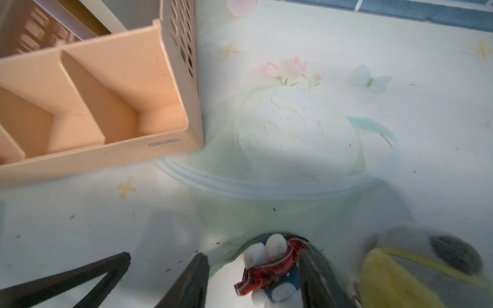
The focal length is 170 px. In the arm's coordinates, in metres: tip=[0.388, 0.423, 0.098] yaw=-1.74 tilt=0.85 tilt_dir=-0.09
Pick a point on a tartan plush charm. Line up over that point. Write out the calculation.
Tartan plush charm: pixel (264, 275)
Where the gripper would land: (254, 252)
Gap right in the image ~ 0.006 m
Gap up in the image ~ -0.014 m
Image right, in the arm's axes = (cos(yaw), sin(yaw)) = (cos(-1.74), sin(-1.74)) = (-0.168, -0.986)
Image up, in the arm's axes = (-sin(yaw), cos(yaw)) = (0.986, -0.168)
Move = gap right * image right + gap up * image up = 0.006 * (-0.168, -0.986) + (-0.014) * (0.986, -0.168) = (-0.015, -0.004) m
New position = tip + move = (0.388, 0.423) + (-0.015, -0.004) = (0.373, 0.419) m
Length of the move = sqrt((-0.015)**2 + (-0.004)**2) = 0.016 m
Lined up already (within 0.02 m)? 0.016 < 0.02, so yes
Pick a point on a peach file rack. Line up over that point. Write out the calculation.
Peach file rack: pixel (100, 102)
Where the gripper would land: (254, 252)
Gap right in the image ~ -0.140 m
Gap up in the image ~ 0.116 m
Image right, in the arm's axes = (cos(yaw), sin(yaw)) = (cos(-1.74), sin(-1.74)) = (-0.168, -0.986)
Image up, in the arm's axes = (-sin(yaw), cos(yaw)) = (0.986, -0.168)
Move = gap right * image right + gap up * image up = -0.140 * (-0.168, -0.986) + 0.116 * (0.986, -0.168) = (0.138, 0.119) m
New position = tip + move = (0.388, 0.423) + (0.138, 0.119) = (0.526, 0.542) m
Length of the move = sqrt(0.138**2 + 0.119**2) = 0.182 m
Lined up already (within 0.02 m)? 0.182 >= 0.02, so no
